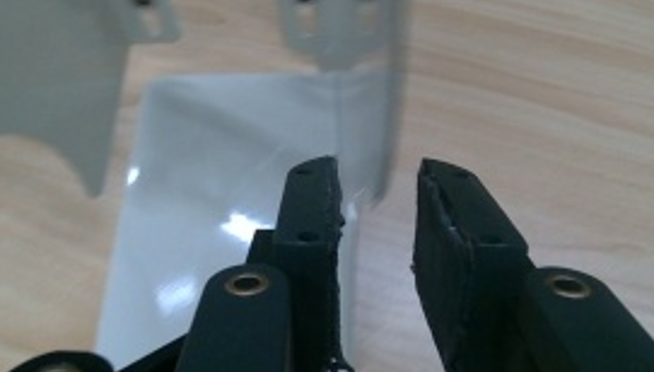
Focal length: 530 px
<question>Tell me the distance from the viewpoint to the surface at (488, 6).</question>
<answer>Looks like 25.9 cm.</answer>
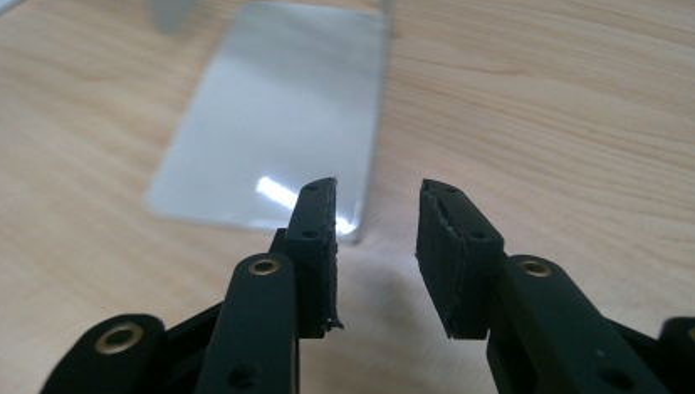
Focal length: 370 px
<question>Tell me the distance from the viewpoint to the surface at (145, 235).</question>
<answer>Looks like 13.6 cm.</answer>
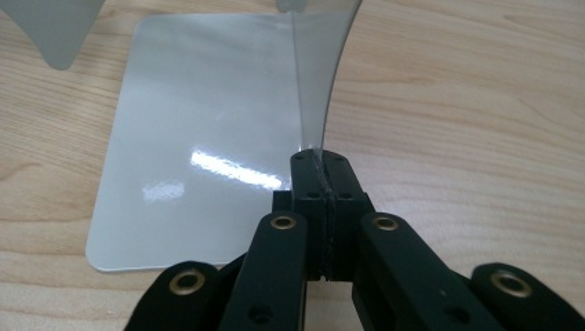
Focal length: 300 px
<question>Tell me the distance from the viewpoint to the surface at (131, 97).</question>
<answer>Looks like 14.5 cm.</answer>
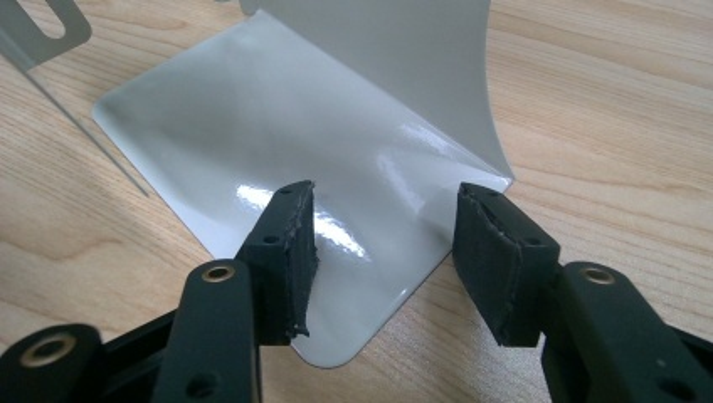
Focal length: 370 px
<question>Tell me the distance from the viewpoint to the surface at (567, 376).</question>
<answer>Looks like 6.2 cm.</answer>
